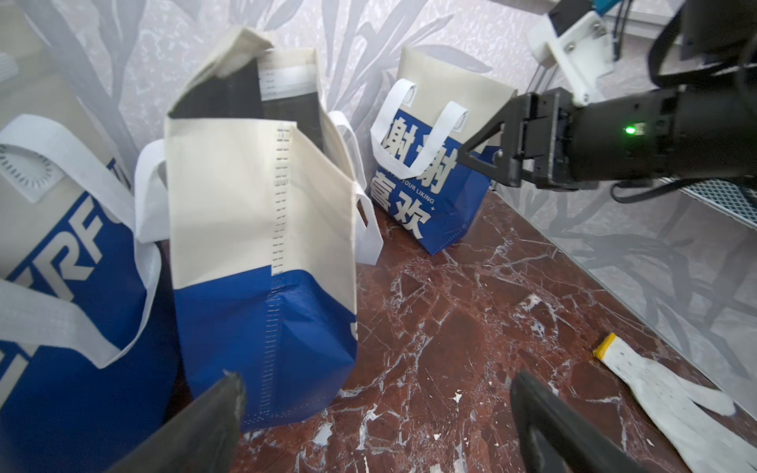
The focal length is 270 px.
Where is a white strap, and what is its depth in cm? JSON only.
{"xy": [151, 192], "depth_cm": 13.1}
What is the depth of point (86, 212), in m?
0.167
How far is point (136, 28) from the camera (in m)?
0.323
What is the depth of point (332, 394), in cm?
23.4
